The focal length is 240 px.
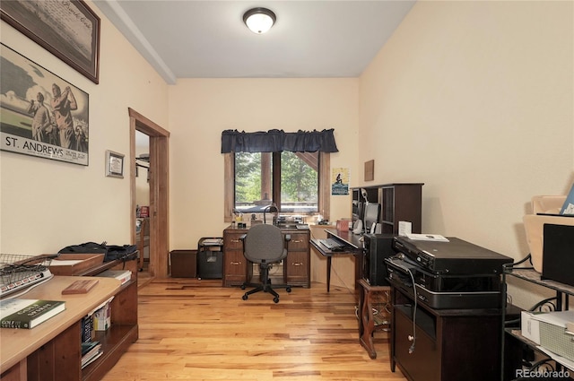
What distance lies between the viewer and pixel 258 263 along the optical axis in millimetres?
2984

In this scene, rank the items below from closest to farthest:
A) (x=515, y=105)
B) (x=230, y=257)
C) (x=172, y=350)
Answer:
(x=515, y=105) → (x=172, y=350) → (x=230, y=257)

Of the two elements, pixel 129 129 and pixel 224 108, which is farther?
pixel 224 108

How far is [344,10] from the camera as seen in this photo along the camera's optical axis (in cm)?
244

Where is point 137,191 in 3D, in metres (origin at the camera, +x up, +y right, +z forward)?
(-0.02, -3.18, 5.04)

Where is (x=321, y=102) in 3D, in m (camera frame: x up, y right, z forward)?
(1.45, 0.57, 3.90)

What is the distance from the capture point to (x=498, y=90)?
1.49m

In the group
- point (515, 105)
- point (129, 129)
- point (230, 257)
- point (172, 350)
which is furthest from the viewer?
point (230, 257)

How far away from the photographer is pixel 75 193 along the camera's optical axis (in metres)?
2.01

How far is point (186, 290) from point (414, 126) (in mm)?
3476

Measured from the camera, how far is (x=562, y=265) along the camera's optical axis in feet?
2.89

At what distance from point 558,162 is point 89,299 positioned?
2426 mm

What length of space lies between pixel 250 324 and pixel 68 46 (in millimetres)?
2962

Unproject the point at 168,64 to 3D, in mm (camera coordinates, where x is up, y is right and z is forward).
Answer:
(1853, -1754, 3496)

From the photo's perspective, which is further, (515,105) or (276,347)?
(276,347)

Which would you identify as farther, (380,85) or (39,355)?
(380,85)

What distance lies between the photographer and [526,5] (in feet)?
4.32

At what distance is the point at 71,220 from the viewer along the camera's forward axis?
197 centimetres

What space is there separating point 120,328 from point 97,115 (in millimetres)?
2002

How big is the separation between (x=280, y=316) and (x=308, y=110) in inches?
119

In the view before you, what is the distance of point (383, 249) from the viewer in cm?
197

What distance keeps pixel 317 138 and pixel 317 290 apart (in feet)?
7.57

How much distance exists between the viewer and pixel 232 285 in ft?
11.3
